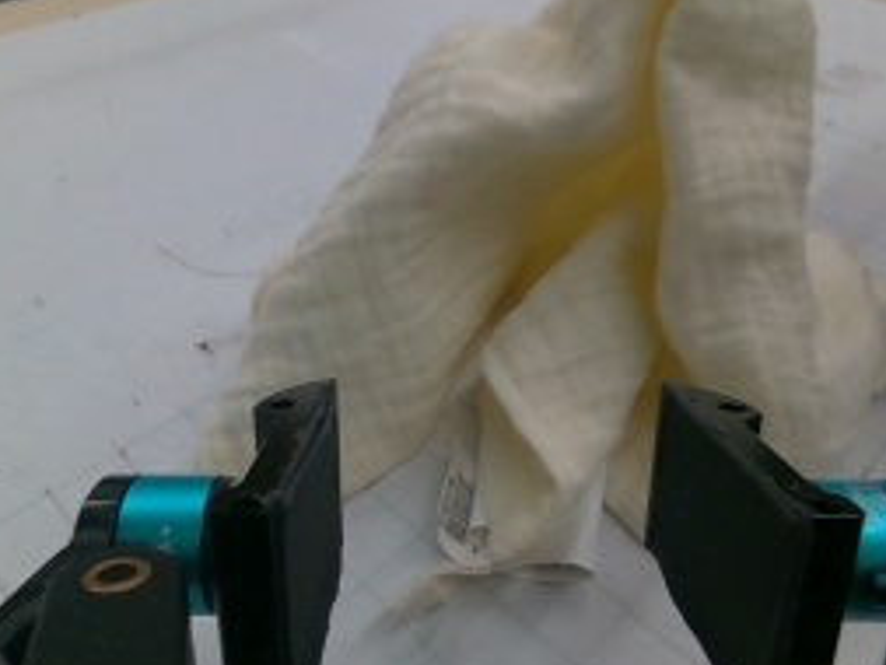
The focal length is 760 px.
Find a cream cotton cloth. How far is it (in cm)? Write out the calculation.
Pixel: (555, 257)
Edge pixels: (431, 49), (622, 519)
Span in pixels = sqrt((622 - 431)**2 + (519 - 49)**2) = 507 px
Actual span ~ 12.3 cm
Distance from the camera = focal length * actual span / span in pixels = 760 * 12.3 / 507 = 18.4 cm
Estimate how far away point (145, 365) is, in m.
0.220
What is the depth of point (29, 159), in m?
0.291
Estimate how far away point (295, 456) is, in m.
0.081
